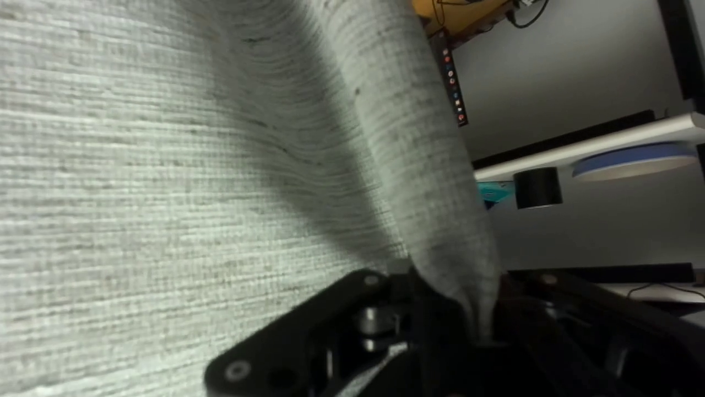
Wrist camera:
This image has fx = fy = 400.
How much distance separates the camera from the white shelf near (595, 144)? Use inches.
37.6
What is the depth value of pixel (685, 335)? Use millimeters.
96
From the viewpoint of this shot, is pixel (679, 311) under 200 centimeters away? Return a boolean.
True
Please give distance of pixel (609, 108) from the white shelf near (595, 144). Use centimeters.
42.1
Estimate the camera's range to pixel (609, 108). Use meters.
1.270
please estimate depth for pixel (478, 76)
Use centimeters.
162.5
